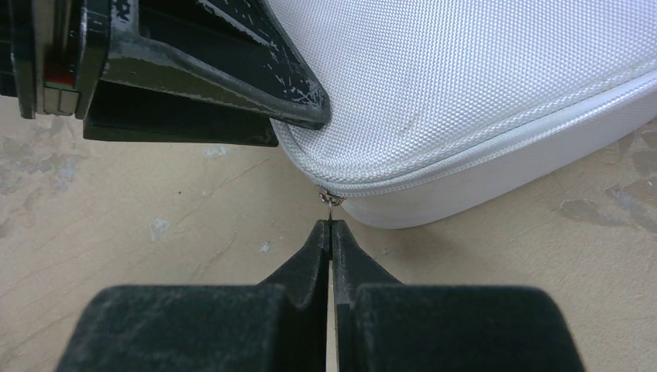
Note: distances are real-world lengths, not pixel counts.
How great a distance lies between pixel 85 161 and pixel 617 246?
37.9 cm

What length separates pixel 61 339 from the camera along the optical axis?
231 millimetres

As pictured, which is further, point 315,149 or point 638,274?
point 638,274

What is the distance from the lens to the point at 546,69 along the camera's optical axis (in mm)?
122

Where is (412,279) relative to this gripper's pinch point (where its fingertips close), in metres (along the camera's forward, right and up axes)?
(0.050, 0.048, -0.037)

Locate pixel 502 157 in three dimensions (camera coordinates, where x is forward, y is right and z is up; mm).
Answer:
(136, 68, 14)

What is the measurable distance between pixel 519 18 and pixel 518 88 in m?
0.032

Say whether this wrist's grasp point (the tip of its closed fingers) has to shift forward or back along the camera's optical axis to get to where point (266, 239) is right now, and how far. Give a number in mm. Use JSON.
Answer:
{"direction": "forward", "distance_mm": 75}

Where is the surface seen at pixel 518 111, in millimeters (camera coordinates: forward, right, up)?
(122, 67, 29)

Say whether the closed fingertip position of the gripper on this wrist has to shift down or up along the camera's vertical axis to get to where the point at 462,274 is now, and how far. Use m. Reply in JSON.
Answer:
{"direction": "down", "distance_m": 0.033}

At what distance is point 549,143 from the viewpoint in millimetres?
135

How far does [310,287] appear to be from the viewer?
7.7 centimetres

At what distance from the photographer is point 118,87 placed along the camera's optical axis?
123 mm

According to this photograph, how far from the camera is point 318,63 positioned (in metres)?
0.150

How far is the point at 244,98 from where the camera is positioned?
0.351ft

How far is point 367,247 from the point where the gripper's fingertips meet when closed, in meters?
0.067

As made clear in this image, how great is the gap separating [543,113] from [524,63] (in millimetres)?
21

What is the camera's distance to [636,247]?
182 mm

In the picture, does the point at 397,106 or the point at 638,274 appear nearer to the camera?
the point at 397,106

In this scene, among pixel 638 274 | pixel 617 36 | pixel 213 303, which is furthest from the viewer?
pixel 638 274

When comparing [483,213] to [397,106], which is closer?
[397,106]

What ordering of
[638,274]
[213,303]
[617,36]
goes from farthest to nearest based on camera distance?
1. [638,274]
2. [617,36]
3. [213,303]

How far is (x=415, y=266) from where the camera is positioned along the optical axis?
201 millimetres

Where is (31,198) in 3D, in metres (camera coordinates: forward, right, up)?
(0.276, -0.252, -0.005)

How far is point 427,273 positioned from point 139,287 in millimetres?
184
